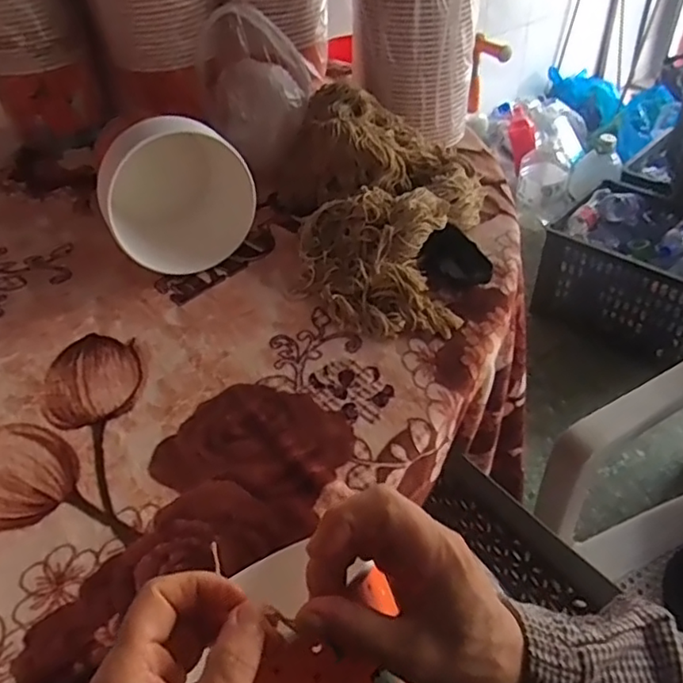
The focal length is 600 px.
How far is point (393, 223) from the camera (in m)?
0.685
